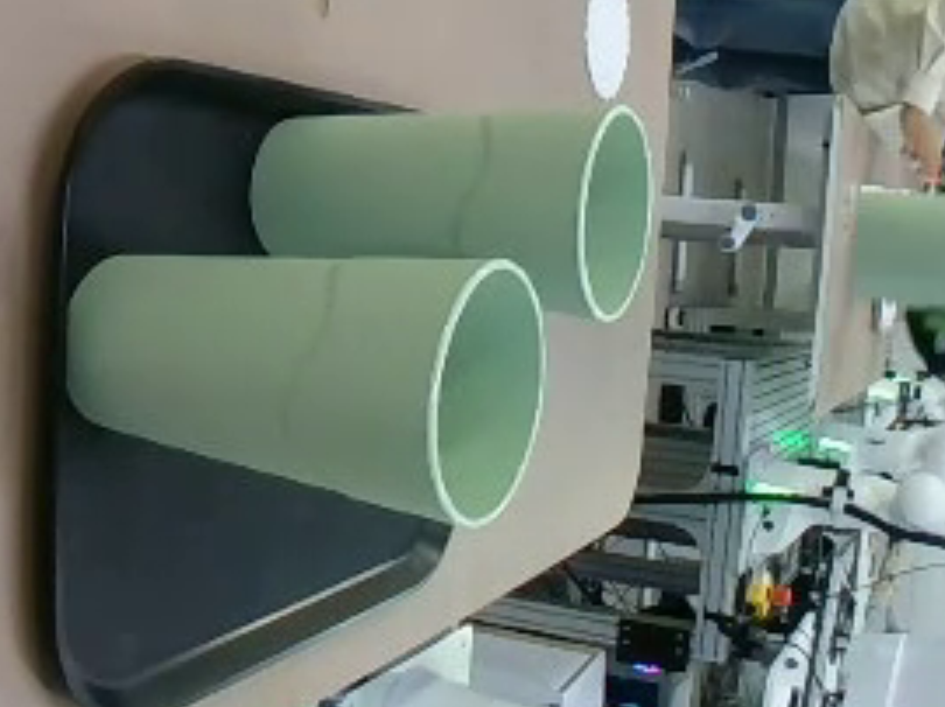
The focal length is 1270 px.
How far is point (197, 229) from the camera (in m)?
0.51
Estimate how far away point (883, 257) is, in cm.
76.3
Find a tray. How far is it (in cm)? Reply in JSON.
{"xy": [187, 568], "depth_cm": 52.3}
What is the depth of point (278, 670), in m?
0.59
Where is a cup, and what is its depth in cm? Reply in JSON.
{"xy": [376, 376], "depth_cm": 37.3}
